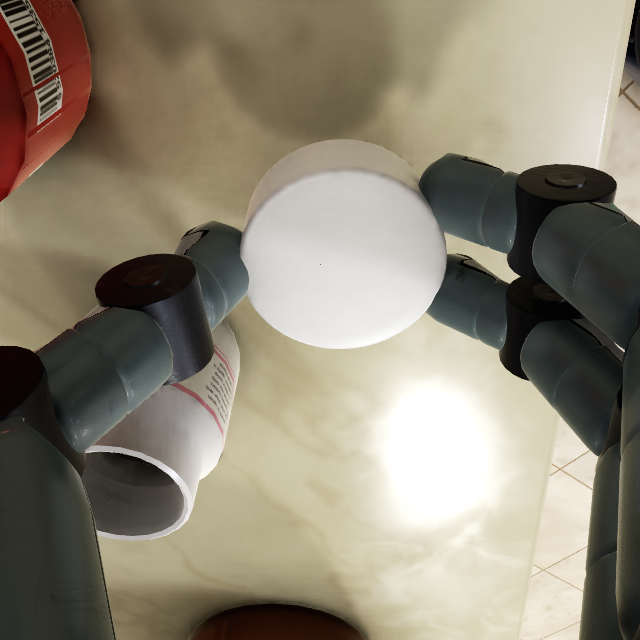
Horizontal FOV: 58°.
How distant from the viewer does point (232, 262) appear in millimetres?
117

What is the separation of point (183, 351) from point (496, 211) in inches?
2.44

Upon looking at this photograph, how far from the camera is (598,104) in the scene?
0.143 meters

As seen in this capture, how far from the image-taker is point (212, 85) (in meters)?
0.142

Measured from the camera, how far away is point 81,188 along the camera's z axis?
15.9cm

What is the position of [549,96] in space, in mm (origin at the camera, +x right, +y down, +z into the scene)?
(56, -55, 142)

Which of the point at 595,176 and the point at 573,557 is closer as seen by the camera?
the point at 595,176

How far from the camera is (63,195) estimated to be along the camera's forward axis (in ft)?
0.527

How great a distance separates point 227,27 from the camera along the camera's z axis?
0.135 metres

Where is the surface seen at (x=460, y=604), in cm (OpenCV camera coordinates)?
(6.9, 13.9, 28.3)

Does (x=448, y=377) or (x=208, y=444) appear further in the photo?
(x=448, y=377)

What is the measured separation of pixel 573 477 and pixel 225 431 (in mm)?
1567

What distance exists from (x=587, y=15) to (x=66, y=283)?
0.157 metres

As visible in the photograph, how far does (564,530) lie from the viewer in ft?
5.422

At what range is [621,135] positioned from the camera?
0.991m

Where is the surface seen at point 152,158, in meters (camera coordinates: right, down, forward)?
(-0.044, -0.043, 0.154)

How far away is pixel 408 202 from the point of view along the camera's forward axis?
0.367 feet

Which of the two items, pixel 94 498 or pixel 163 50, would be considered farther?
pixel 94 498

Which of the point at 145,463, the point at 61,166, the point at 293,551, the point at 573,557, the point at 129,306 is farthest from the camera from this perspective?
the point at 573,557

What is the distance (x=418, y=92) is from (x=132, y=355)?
9.5 cm

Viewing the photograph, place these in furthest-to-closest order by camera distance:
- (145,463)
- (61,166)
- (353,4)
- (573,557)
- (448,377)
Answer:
1. (573,557)
2. (448,377)
3. (145,463)
4. (61,166)
5. (353,4)

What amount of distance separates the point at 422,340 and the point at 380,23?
0.310 feet

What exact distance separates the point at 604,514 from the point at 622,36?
11.3 cm
